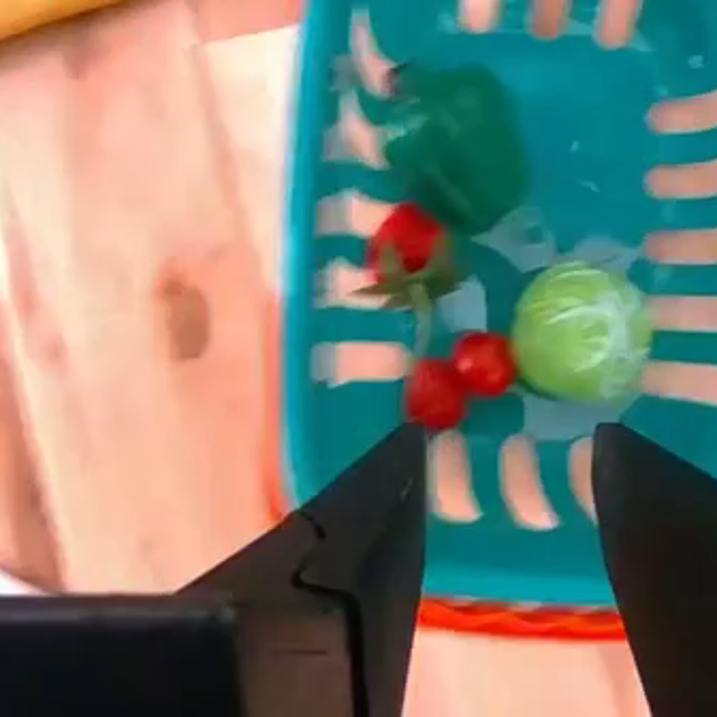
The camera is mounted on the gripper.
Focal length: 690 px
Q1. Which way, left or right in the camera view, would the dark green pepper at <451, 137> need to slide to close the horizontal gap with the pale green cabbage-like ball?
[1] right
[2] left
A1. [1] right

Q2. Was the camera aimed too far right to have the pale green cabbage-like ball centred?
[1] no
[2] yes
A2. [1] no

